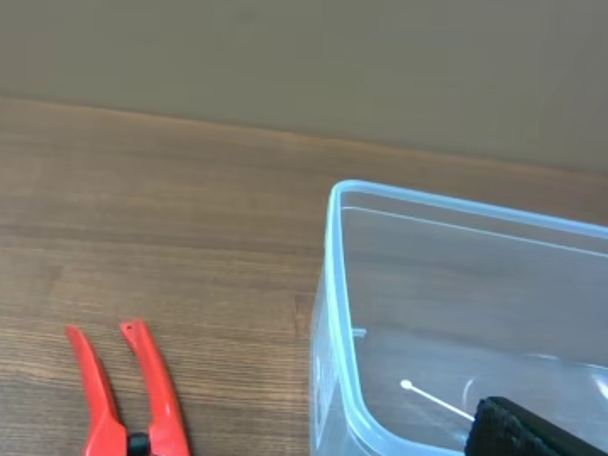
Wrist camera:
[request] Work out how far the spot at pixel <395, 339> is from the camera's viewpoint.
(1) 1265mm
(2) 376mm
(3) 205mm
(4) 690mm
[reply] 2
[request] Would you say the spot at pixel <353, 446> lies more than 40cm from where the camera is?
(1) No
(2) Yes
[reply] 1
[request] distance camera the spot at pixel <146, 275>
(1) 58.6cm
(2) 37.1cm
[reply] 2
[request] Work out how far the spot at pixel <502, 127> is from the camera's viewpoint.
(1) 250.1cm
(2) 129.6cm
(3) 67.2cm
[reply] 3
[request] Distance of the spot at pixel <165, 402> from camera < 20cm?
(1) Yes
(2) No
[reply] 2
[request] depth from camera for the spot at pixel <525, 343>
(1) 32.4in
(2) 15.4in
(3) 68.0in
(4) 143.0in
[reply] 2
